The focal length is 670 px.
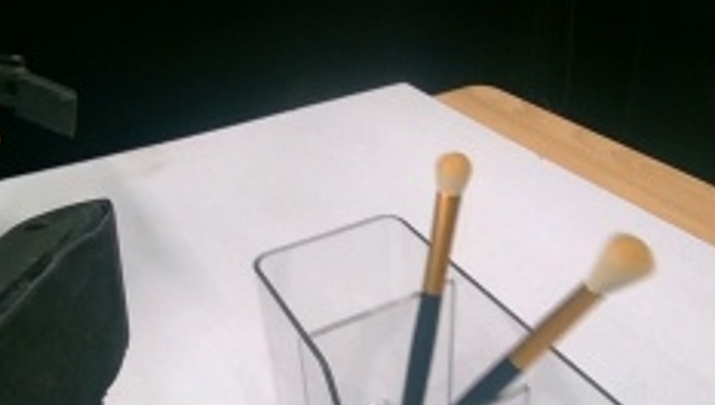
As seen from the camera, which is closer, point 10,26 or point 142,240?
point 142,240

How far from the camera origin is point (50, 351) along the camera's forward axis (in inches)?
2.95

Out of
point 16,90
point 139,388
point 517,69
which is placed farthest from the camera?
point 517,69

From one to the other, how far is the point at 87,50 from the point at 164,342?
821 millimetres

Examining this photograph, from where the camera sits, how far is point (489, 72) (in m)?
1.521

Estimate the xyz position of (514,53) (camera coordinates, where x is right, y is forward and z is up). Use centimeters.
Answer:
(36.0, 151.6, 34.3)

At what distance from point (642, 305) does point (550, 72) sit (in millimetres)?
1287

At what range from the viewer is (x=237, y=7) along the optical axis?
1131 millimetres

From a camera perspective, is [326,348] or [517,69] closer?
[326,348]

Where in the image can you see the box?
[305, 332]

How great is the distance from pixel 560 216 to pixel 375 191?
0.428 ft

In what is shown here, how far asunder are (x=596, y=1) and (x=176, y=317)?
4.580 feet

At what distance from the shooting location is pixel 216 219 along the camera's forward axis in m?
0.461

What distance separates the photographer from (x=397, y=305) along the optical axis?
8.97 inches

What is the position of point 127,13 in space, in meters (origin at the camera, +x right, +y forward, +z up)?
(-0.363, 1.050, 0.299)

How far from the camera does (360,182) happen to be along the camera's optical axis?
501 mm

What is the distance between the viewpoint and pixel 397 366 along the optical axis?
0.247m

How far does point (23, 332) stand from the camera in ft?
0.229
